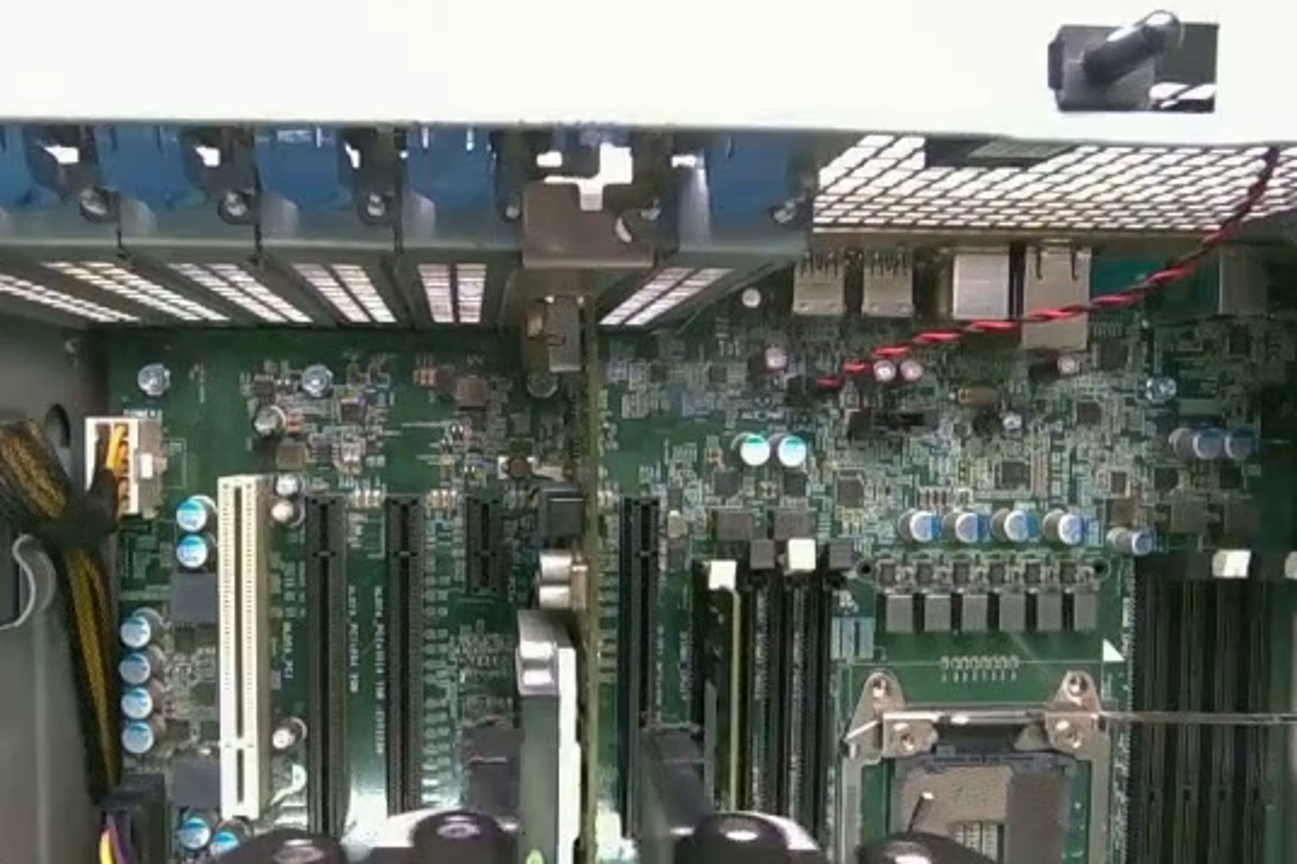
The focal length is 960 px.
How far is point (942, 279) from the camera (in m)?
0.234
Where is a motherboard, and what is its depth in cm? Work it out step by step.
Position in the image: (898, 572)
Endpoints: (121, 678), (1265, 594)
Span in the image = sqrt((1265 - 121)**2 + (678 - 594)**2) = 1147 px
Actual span ~ 30.9 cm
Depth = focal length * actual span / span in the image = 960 * 30.9 / 1147 = 25.9 cm
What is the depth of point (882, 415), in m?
0.247
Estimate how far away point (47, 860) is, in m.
0.223
